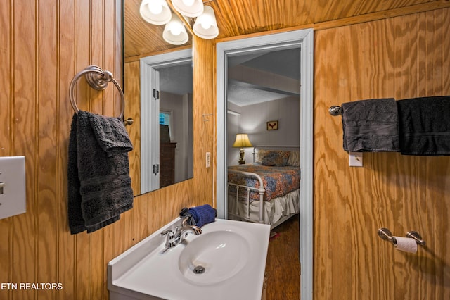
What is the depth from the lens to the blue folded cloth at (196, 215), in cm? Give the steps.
Edges: (180, 216), (216, 210)
Actual span across the view ≈ 20.7 cm
Span in pixels = √((216 − 180)² + (216 − 210)²) = 36 px
Focal length ≈ 210 px
Depth = focal length × actual span ÷ span in pixels = 210 × 20.7 ÷ 36 = 120.8 cm
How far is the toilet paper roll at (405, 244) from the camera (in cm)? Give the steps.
Edges: (394, 245), (417, 248)
Actual span across the view ≈ 12.3 cm
Span in pixels = √((417 − 394)² + (248 − 245)²) = 23 px
Depth = focal length × actual span ÷ span in pixels = 210 × 12.3 ÷ 23 = 112.3 cm
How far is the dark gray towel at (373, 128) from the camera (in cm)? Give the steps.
Edges: (342, 125), (398, 125)
Actual span across the view ≈ 29.1 cm
Span in pixels = 398 − 342 = 56 px
Depth = focal length × actual span ÷ span in pixels = 210 × 29.1 ÷ 56 = 109.1 cm
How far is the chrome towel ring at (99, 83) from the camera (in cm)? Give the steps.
Edges: (68, 93), (123, 93)
Actual span across the view ≈ 15.8 cm
Span in pixels = 123 − 68 = 55 px
Depth = focal length × actual span ÷ span in pixels = 210 × 15.8 ÷ 55 = 60.3 cm
